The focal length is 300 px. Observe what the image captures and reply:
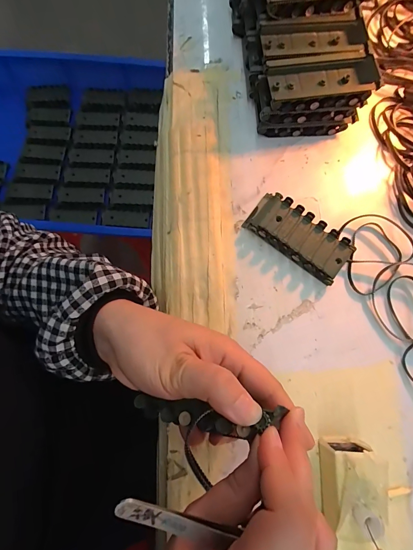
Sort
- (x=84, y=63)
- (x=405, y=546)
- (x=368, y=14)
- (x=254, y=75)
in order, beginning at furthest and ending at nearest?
(x=84, y=63) > (x=368, y=14) > (x=254, y=75) > (x=405, y=546)

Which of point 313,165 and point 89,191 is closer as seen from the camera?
point 313,165

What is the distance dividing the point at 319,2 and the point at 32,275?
1.147 feet

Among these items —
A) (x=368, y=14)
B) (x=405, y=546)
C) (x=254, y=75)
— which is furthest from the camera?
(x=368, y=14)

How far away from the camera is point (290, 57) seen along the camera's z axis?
28.0cm

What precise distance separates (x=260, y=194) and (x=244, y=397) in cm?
20.5

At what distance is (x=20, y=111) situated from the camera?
638 mm

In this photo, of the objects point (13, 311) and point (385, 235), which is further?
point (385, 235)

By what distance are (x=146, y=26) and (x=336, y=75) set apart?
1.206 m

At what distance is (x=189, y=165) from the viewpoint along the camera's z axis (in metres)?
0.299

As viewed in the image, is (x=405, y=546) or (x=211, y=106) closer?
(x=405, y=546)

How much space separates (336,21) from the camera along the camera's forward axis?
29.0 centimetres

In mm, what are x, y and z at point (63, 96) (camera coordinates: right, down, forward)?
(-303, -380, 654)

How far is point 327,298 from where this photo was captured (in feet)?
0.899

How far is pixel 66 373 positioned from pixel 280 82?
1.006 feet

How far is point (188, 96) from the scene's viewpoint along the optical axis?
326 millimetres

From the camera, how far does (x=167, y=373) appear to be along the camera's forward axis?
6.94 inches

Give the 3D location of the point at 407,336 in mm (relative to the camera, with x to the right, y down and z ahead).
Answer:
(179, 55, 265)

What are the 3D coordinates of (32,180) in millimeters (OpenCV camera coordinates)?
(-345, -188, 610)

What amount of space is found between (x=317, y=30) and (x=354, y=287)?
25.0 centimetres

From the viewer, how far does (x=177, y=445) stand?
9.67 inches

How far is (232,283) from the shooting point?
0.277 meters

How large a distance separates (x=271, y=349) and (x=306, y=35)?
30.2 centimetres
